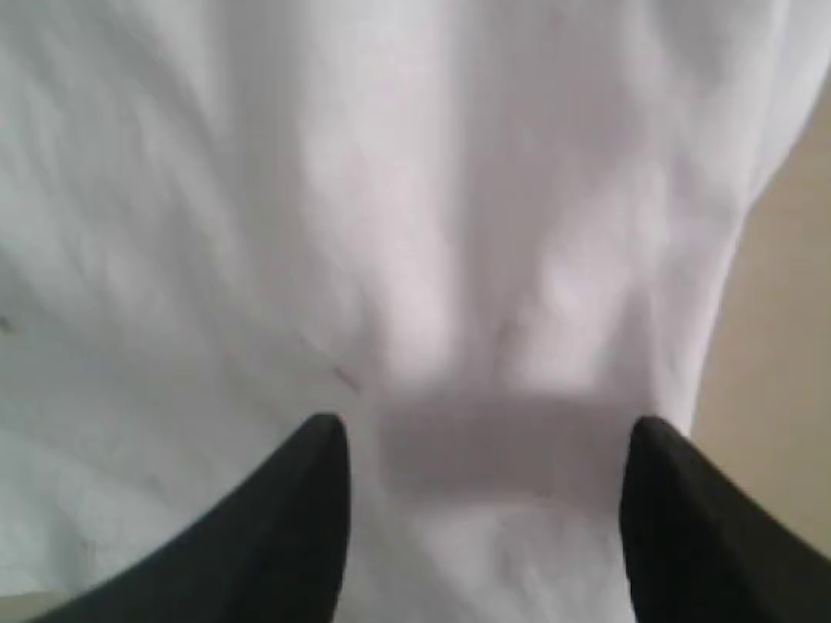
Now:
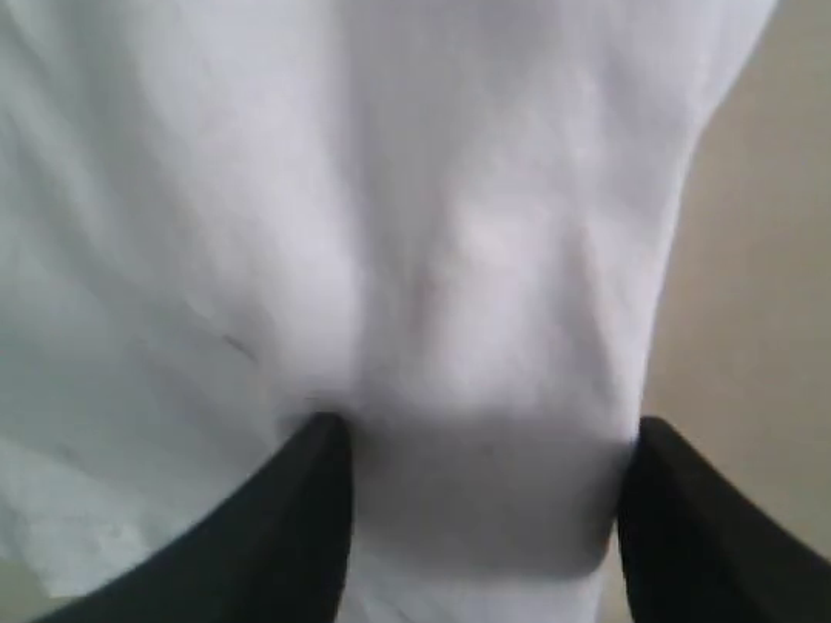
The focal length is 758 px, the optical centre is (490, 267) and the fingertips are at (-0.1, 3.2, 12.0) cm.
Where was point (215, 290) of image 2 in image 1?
[332, 327]
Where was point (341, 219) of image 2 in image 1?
[444, 275]
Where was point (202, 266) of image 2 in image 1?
[326, 306]
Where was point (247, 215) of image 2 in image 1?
[368, 268]
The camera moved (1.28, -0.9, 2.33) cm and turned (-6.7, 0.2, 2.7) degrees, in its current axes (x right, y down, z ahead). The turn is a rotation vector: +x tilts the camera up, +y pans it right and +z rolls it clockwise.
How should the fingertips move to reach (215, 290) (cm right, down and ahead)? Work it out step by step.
Same point in image 1: (332, 327)
Lens distortion: small
Corrected for the turn = (332, 327) rotated by (6.7, -0.2, -2.7) degrees = (331, 246)
Parallax in x = 331 - 215 = 116 px
Pixels from centre = 331 - 490 = -159 px
Depth = (focal length * move right - pixels from centre * move ahead) / parallax = (758 * 1.28 - (-159) * 2.33) / 116 = (970.24 - (-370.47)) / 116 = 1340.71 / 116 = 11.6 cm
Right of the camera = (x - centre x) * depth / focal length = (215 - 490) * 11.6 / 758 = -4.2 cm
Down from the camera = (y - centre y) * depth / focal length = (290 - 267) * 11.6 / 758 = 0.4 cm
From the fingertips = (right, down, depth) - fingertips = (-4.2, 0.4, 11.6) - (-0.1, 3.2, 12.0) = (-4.1, -2.8, -0.4) cm
Would closing now pinch that exact spot? no
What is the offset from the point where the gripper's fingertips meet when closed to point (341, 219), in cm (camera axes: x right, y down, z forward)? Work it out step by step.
Same point in image 1: (444, 275)
Lens distortion: small
Corrected for the turn = (444, 275) rotated by (6.7, -0.2, -2.7) degrees = (439, 188)
Parallax in x = 439 - 341 = 98 px
Pixels from centre = 439 - 490 = -51 px
Depth = (focal length * move right - pixels from centre * move ahead) / parallax = (758 * 1.28 - (-51) * 2.33) / 98 = (970.24 - (-118.83)) / 98 = 1089.07 / 98 = 11.1 cm
Right of the camera = (x - centre x) * depth / focal length = (341 - 490) * 11.1 / 758 = -2.2 cm
Down from the camera = (y - centre y) * depth / focal length = (219 - 267) * 11.1 / 758 = -0.7 cm
From the fingertips = (right, down, depth) - fingertips = (-2.2, -0.7, 11.1) - (-0.1, 3.2, 12.0) = (-2.1, -3.9, -0.9) cm
Would closing now pinch that exact spot? no
